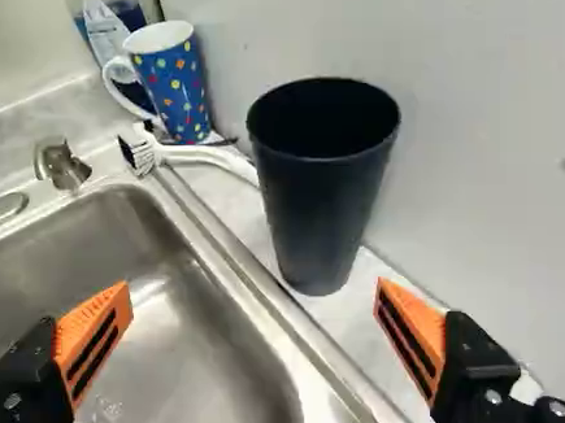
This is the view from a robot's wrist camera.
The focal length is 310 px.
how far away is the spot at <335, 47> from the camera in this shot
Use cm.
23.2 cm.
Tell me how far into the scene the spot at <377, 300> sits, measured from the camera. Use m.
0.184 m.
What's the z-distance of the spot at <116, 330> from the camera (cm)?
15.6 cm.
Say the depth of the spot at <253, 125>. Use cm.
19.4 cm.
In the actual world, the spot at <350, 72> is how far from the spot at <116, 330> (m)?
0.228 m.
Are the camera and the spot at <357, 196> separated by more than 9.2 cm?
Yes.
